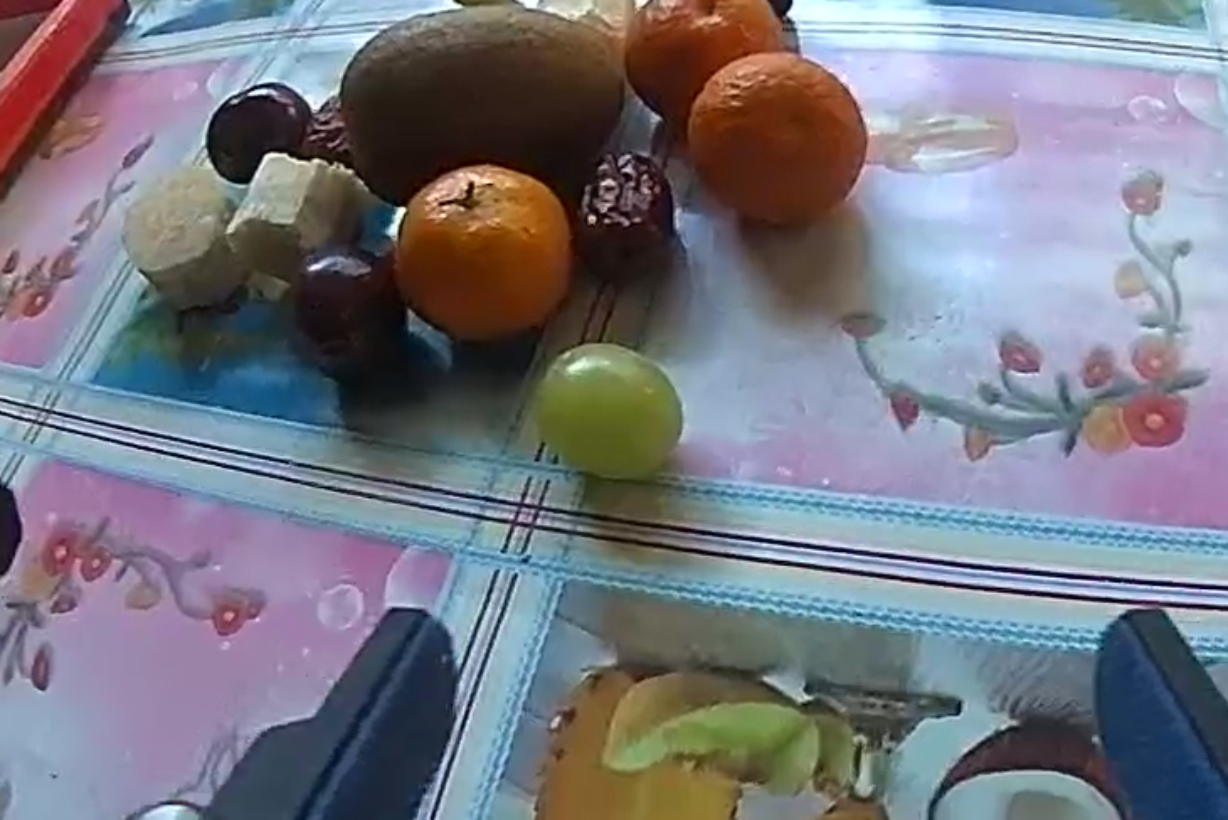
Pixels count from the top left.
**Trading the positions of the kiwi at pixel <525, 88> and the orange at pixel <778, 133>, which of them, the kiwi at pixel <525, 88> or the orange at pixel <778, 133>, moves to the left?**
the orange

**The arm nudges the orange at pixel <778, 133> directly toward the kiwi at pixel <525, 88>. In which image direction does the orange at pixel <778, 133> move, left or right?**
left

